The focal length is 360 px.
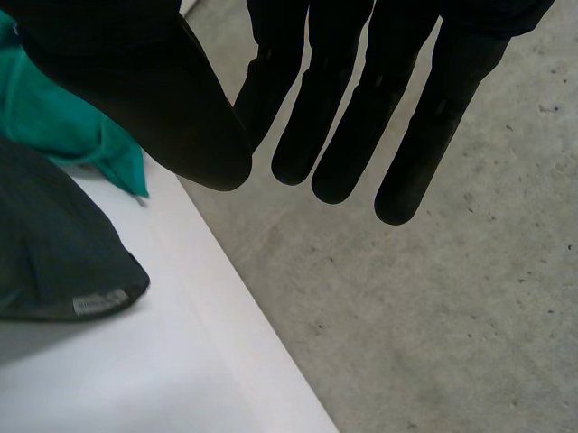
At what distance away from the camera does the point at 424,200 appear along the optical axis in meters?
0.58

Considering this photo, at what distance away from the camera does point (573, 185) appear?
492 millimetres

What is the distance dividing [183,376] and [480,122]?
22.10 inches

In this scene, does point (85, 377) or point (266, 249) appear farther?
point (266, 249)

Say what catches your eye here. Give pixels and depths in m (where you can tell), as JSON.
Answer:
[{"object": "teal cloth", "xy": [62, 117], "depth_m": 0.492}, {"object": "dark garment", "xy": [55, 253]}]

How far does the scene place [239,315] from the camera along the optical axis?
604mm

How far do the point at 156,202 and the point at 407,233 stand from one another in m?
0.45

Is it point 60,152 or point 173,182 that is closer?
point 60,152

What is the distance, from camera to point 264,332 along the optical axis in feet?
2.05

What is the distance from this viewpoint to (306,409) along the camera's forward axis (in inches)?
21.80

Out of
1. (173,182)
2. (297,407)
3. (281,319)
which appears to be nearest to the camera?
(297,407)

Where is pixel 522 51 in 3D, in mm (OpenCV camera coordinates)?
(366, -251, 545)

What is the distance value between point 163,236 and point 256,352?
242 millimetres

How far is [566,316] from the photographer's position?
0.47 metres

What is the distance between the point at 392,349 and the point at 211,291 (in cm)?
30.6

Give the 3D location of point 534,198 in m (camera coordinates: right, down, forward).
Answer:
(0.360, -0.021, 0.510)

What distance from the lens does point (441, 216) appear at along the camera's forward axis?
56.3 centimetres

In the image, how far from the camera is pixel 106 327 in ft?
1.25
